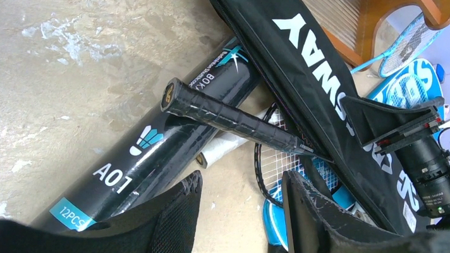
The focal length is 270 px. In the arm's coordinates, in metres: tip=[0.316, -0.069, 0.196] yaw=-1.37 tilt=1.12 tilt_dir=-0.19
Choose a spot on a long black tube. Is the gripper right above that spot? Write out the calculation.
Long black tube: pixel (143, 162)
Where the gripper would land: (167, 174)
Gap right in the image ≈ -0.024 m
Gap up in the image ≈ 0.010 m
Image right, in the arm's axes = (cos(yaw), sin(yaw)) = (cos(-1.37), sin(-1.37)) = (0.199, -0.980)
Image up, in the arm's axes = (-sin(yaw), cos(yaw)) = (0.980, 0.199)
Move = gap right * image right + gap up * image up = -0.024 * (0.199, -0.980) + 0.010 * (0.980, 0.199) = (0.005, 0.026) m
Target = tip + move = (0.316, -0.069) + (0.005, 0.026) = (0.321, -0.043) m
Length of the move = sqrt(0.005^2 + 0.026^2) = 0.026 m
Lined up (within 0.02 m)? 0.026 >= 0.02, so no
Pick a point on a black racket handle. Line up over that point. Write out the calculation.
Black racket handle: pixel (188, 103)
Where the gripper would land: (167, 174)
Gap right in the image ≈ -0.003 m
Gap up in the image ≈ 0.056 m
Image right, in the arm's axes = (cos(yaw), sin(yaw)) = (cos(-1.37), sin(-1.37)) = (0.199, -0.980)
Image up, in the arm's axes = (-sin(yaw), cos(yaw)) = (0.980, 0.199)
Move = gap right * image right + gap up * image up = -0.003 * (0.199, -0.980) + 0.056 * (0.980, 0.199) = (0.054, 0.014) m
Target = tip + move = (0.316, -0.069) + (0.054, 0.014) = (0.370, -0.055) m
Length of the move = sqrt(0.054^2 + 0.014^2) = 0.056 m
Already lined up (within 0.02 m)? 0.056 >= 0.02, so no
